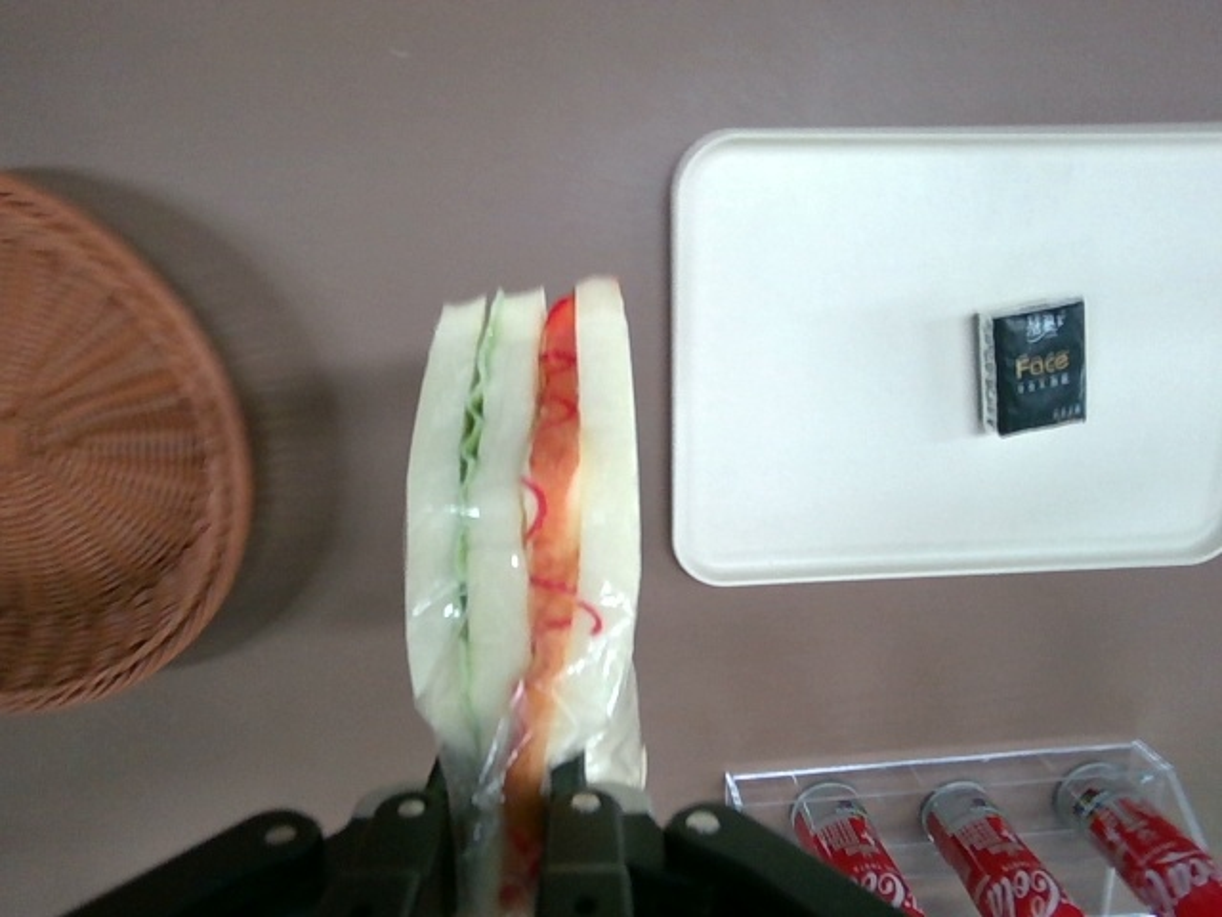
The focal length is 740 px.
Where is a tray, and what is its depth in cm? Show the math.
Location: (842, 363)
Edge pixels: (945, 130), (949, 574)
Size in pixels = √((949 − 945)² + (574 − 130)²) = 444 px
Actual size ≈ 27.2 cm
Distance from the camera = focal length × actual size / size in pixels = 740 × 27.2 / 444 = 45.3 cm
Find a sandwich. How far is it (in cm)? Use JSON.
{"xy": [518, 545], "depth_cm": 13.9}
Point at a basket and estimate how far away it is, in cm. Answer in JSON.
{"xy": [98, 499], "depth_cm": 42.1}
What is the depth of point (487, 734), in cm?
12.9
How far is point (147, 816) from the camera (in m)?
0.50
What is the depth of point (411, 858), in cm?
10.0
